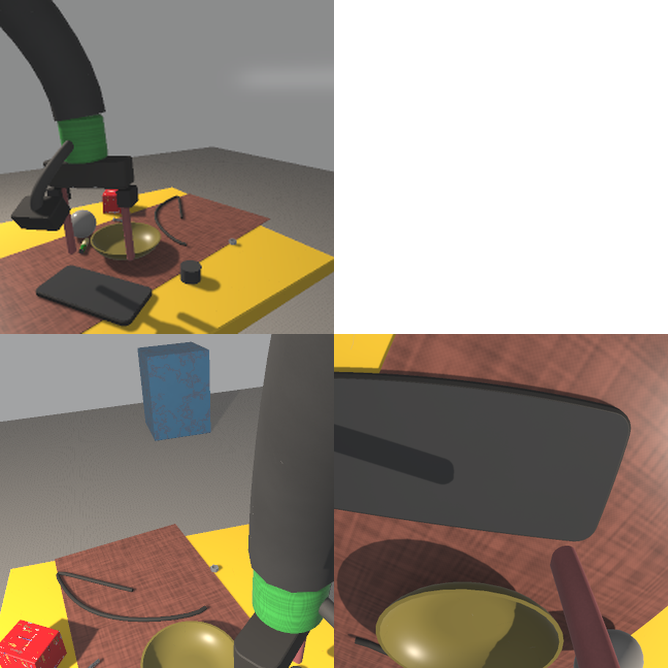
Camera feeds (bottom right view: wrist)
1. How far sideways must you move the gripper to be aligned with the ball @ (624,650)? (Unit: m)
Right: 0.125 m
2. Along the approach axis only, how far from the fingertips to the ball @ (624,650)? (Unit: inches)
0.5 in
